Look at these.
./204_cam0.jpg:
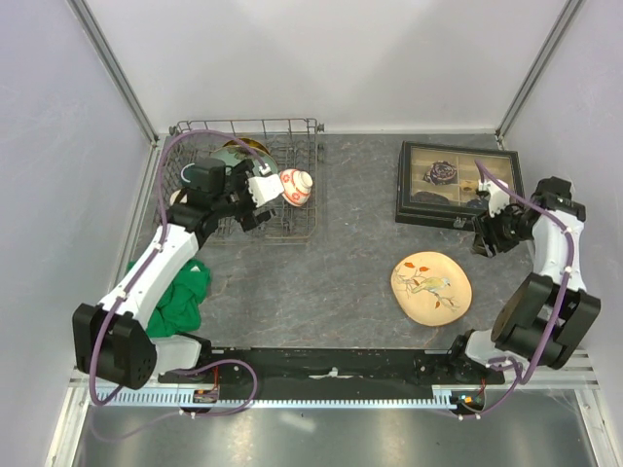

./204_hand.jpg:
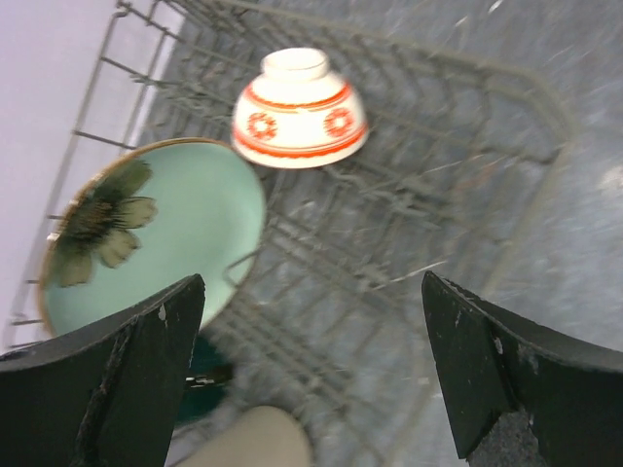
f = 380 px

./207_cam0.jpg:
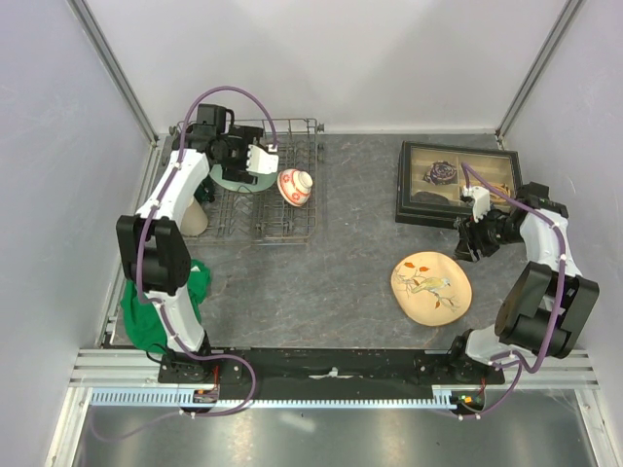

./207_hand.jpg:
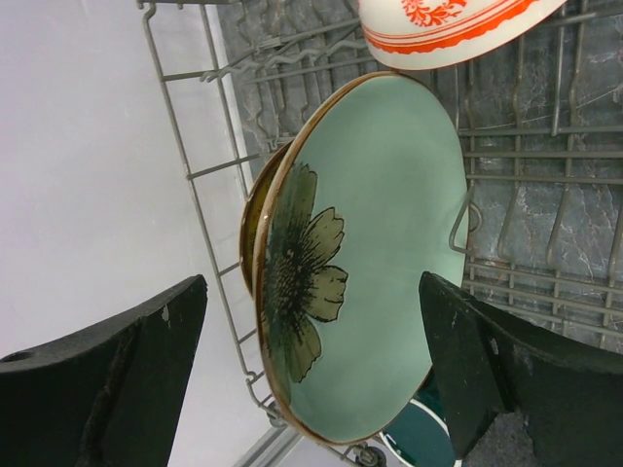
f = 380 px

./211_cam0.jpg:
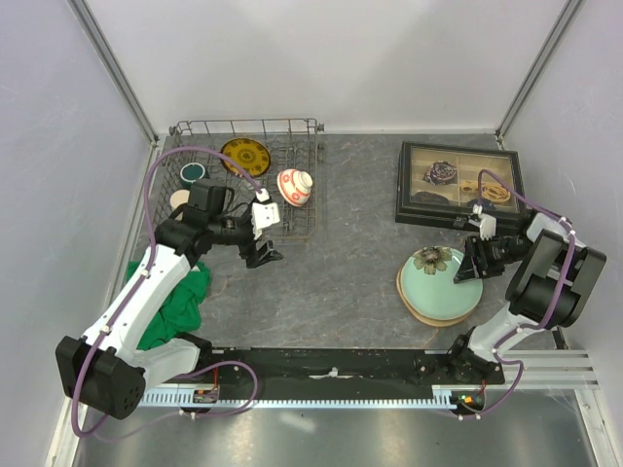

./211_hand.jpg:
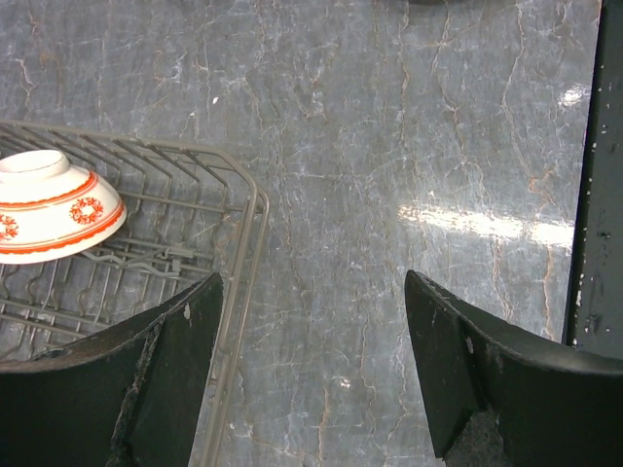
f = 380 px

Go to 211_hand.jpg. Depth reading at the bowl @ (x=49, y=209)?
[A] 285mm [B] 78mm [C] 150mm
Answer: A
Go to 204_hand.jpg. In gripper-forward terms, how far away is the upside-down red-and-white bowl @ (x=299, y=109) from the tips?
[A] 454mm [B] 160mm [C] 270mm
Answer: B
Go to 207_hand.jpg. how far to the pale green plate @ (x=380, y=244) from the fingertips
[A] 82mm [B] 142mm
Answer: A
